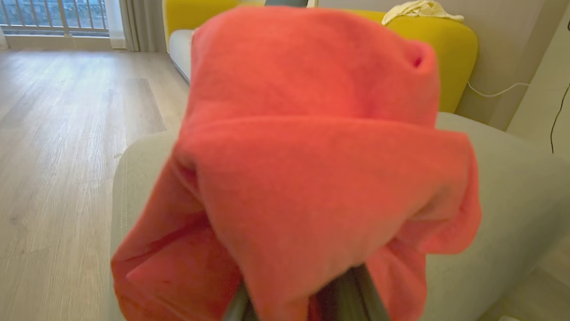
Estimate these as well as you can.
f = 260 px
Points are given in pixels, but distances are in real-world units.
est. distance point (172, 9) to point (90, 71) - 92.1cm
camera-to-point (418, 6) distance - 110.4cm
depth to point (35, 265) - 67.9cm
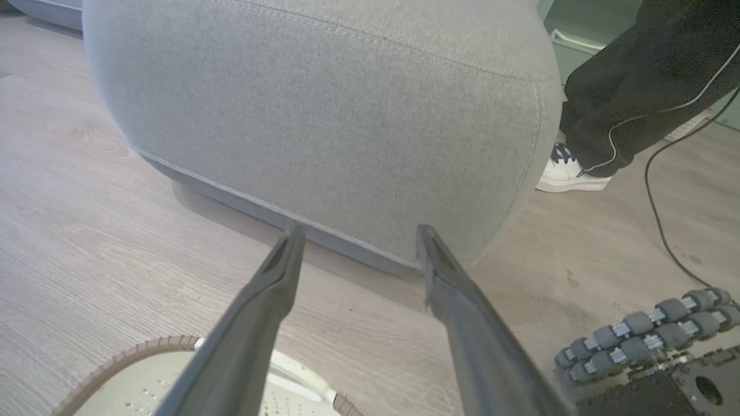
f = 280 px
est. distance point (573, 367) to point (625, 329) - 8.2cm
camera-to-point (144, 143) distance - 38.5cm
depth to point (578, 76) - 68.0cm
